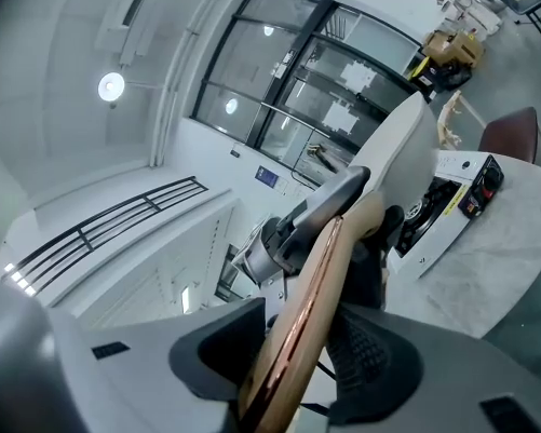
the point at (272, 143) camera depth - 302 cm
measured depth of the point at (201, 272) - 428 cm
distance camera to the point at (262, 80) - 260 cm
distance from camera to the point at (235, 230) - 387 cm
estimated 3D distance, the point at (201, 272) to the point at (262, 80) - 470 cm
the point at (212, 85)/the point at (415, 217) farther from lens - The point at (212, 85)
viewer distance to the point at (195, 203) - 272 cm
